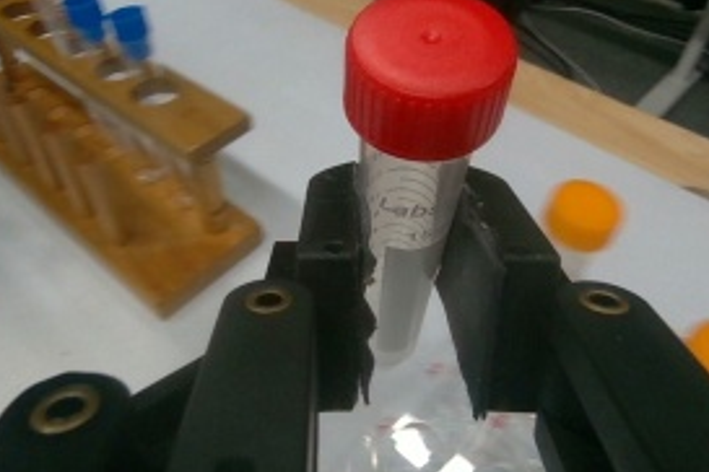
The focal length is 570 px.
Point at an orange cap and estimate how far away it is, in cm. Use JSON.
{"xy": [583, 206], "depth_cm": 16.4}
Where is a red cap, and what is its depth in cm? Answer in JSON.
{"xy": [429, 60], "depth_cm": 6.1}
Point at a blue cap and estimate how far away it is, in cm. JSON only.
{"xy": [81, 3], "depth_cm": 24.6}
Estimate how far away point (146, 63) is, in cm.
25.3
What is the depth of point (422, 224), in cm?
8.2
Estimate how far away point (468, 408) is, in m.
0.172
